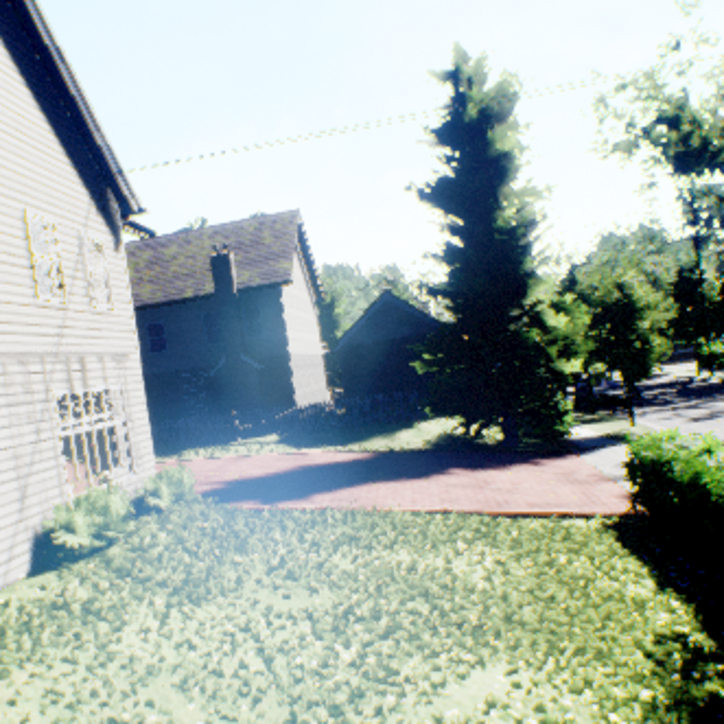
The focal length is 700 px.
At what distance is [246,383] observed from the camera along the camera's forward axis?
33.2m

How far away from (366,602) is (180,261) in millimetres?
29957

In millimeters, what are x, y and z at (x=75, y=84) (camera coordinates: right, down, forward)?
(-5712, -5473, 13612)

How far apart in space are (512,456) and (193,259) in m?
20.3

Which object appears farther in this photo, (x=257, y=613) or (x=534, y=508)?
(x=534, y=508)

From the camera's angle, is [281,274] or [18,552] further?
[281,274]

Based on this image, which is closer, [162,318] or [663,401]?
[162,318]

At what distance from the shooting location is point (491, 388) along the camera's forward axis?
1023 inches

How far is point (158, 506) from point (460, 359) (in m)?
14.9

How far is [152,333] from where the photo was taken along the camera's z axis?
34654 mm

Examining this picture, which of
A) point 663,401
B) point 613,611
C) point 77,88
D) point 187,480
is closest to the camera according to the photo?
point 613,611

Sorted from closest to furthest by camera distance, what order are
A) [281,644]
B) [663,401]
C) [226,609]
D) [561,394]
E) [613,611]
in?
[281,644] < [226,609] < [613,611] < [561,394] < [663,401]

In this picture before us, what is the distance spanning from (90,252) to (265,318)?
1901 cm

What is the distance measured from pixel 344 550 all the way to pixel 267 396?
21523mm

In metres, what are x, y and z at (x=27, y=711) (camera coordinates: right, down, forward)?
(-3.21, 3.37, 6.16)

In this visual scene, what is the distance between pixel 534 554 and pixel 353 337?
2169cm

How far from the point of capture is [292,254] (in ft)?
115

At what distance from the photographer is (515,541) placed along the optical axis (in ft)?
42.9

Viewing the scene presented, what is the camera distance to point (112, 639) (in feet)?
25.5

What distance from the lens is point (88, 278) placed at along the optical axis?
13.8 m

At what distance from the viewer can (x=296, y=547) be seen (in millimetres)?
12439

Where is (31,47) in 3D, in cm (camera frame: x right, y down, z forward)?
(-629, -595, 1296)

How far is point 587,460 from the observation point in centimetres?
2352
